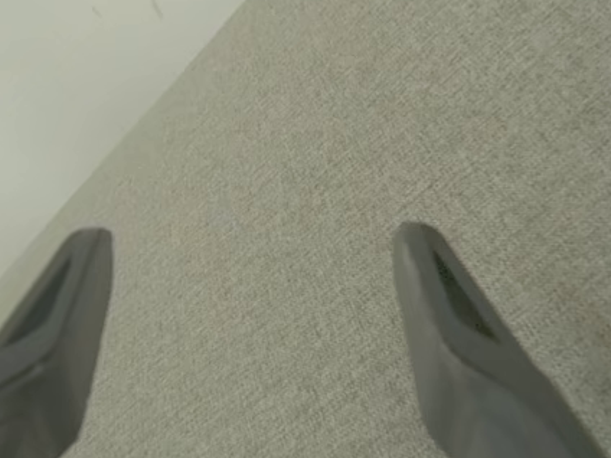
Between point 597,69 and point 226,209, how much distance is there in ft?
0.471

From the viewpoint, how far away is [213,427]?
0.713 feet

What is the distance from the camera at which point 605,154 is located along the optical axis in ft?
0.541

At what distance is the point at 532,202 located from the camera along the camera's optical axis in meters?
0.173

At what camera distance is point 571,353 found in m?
0.151

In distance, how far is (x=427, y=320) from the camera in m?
0.092

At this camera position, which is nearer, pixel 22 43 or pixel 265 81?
pixel 265 81

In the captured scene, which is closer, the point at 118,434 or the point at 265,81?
the point at 118,434

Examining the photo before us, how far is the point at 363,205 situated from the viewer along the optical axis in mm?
216

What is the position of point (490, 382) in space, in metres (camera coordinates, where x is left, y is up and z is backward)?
(-0.021, -0.017, -0.080)

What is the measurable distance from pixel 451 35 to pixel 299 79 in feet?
0.250

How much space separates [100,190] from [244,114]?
0.147m

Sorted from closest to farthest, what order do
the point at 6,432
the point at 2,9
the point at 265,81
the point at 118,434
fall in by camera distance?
the point at 6,432 → the point at 118,434 → the point at 265,81 → the point at 2,9

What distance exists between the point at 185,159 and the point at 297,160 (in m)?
0.093

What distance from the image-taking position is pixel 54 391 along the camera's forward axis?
3.34 inches

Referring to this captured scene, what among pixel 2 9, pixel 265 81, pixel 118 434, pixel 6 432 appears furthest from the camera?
pixel 2 9

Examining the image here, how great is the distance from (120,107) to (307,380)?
475mm

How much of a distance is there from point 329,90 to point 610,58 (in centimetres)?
10.9

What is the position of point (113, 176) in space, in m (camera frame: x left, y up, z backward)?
(0.112, 0.031, -0.408)

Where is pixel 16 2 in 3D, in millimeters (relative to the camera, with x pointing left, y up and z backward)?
(229, 181, -550)

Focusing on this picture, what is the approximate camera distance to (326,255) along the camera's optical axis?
0.216 m

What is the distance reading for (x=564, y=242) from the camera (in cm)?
16.3
